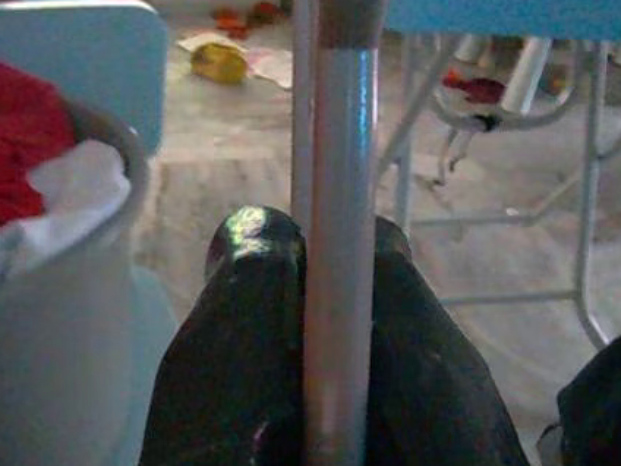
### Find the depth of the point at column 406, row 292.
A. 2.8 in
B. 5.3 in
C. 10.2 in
A.

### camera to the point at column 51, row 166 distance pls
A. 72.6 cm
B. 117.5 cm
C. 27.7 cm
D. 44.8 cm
D.

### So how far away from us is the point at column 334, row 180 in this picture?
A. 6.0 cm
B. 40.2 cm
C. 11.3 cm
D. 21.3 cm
A.

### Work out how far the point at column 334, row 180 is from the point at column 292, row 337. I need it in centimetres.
1.8 cm

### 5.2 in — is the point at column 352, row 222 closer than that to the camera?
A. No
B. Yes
B.

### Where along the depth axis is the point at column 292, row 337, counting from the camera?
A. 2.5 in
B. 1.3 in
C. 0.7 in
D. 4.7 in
A.

